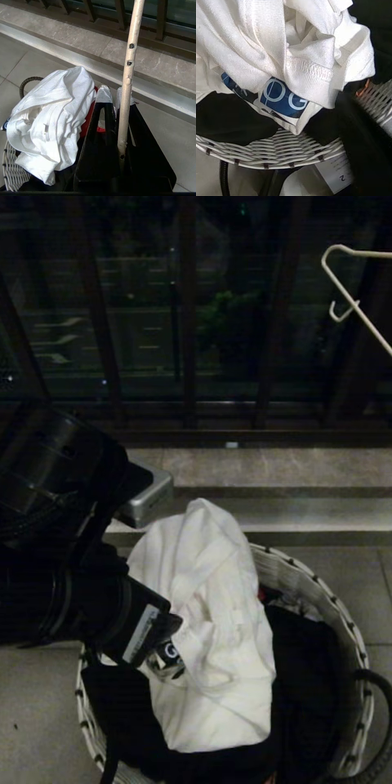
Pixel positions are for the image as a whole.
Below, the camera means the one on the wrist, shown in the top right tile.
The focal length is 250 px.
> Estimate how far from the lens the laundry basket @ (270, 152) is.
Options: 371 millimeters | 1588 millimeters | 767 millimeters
371 millimeters
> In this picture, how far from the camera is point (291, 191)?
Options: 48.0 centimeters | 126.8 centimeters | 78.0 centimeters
48.0 centimeters
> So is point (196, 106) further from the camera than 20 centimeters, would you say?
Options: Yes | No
Yes
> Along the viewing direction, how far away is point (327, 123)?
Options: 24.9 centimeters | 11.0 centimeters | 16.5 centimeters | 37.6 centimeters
37.6 centimeters
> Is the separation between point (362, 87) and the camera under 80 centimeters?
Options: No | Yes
Yes
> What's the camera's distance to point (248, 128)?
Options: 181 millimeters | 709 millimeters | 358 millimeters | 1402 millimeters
358 millimeters
